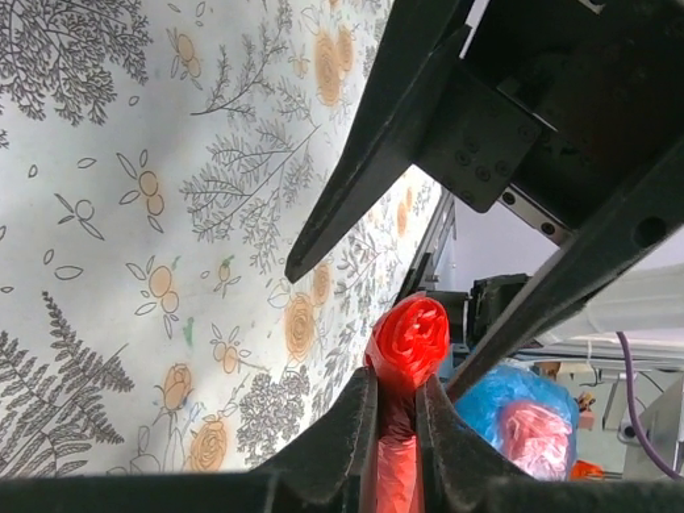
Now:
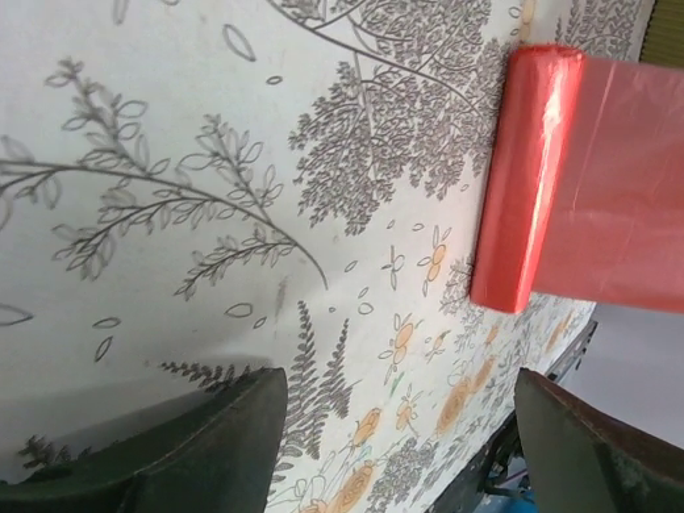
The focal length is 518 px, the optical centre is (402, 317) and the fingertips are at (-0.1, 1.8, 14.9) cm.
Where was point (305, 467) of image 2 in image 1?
[109, 455]
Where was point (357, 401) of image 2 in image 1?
[138, 367]
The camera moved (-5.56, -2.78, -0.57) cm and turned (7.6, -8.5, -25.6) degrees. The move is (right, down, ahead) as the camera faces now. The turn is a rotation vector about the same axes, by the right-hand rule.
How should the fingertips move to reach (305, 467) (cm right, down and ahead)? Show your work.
Same point in image 1: (109, 455)
Lens distortion: small
Corrected for the turn = (109, 455) rotated by (-7.6, 8.5, 25.6) degrees = (152, 396)
Disparity in x = 152 - 305 = -153 px
Pixels from centre = 152 - 402 = -250 px
Depth = (focal length · move right - pixels from centre · move ahead) / disparity = (518 · (-5.56) - (-250) · (-0.57)) / (-153) = (-2880.08 - 142.5) / (-153) = -3022.58 / (-153) = 19.8 cm
Right of the camera = (x - centre x) · depth / focal length = (305 - 402) · 19.8 / 518 = -3.7 cm
Down from the camera = (y - centre y) · depth / focal length = (467 - 317) · 19.8 / 518 = 5.7 cm
From the fingertips = (right, down, depth) - fingertips = (-3.7, 5.7, 19.8) - (-0.1, 1.8, 14.9) = (-3.6, 3.9, 4.9) cm
Between the fingers? no
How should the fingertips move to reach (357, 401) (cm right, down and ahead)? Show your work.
Same point in image 1: (138, 367)
Lens distortion: small
Corrected for the turn = (138, 367) rotated by (-7.6, 8.5, 25.6) degrees = (215, 333)
Disparity in x = 215 - 357 = -142 px
Pixels from centre = 215 - 402 = -187 px
Depth = (focal length · move right - pixels from centre · move ahead) / disparity = (518 · (-5.56) - (-187) · (-0.57)) / (-142) = (-2880.08 - 106.59) / (-142) = -2986.67 / (-142) = 21.0 cm
Right of the camera = (x - centre x) · depth / focal length = (357 - 402) · 21.0 / 518 = -1.8 cm
Down from the camera = (y - centre y) · depth / focal length = (401 - 317) · 21.0 / 518 = 3.4 cm
From the fingertips = (right, down, depth) - fingertips = (-1.8, 3.4, 21.0) - (-0.1, 1.8, 14.9) = (-1.7, 1.6, 6.1) cm
Between the fingers? no
